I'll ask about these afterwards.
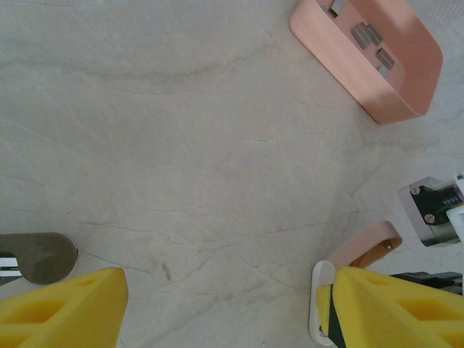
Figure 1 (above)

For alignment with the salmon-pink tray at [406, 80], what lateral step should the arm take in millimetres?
right 233 millimetres

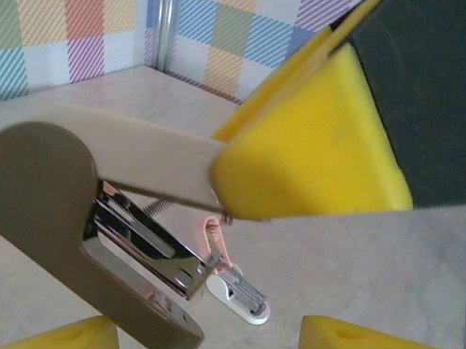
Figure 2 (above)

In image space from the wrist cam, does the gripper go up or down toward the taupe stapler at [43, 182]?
up

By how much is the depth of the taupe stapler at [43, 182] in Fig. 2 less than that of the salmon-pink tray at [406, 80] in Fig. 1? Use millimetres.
292 millimetres

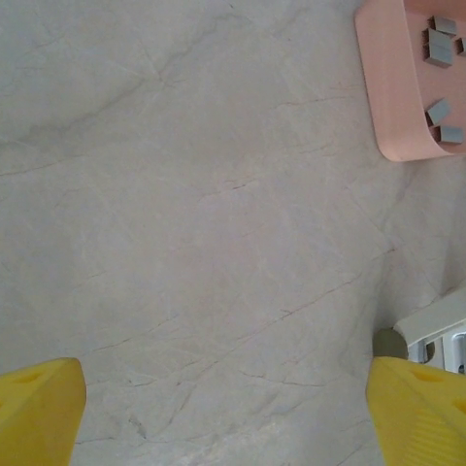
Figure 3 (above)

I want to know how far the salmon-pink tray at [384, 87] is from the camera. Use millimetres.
approximately 253 millimetres

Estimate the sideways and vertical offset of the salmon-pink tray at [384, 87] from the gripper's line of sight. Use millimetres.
right 107 millimetres, up 49 millimetres

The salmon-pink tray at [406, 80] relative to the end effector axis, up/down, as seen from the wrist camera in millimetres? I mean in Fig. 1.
up 22 millimetres

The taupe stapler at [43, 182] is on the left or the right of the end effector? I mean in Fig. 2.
left

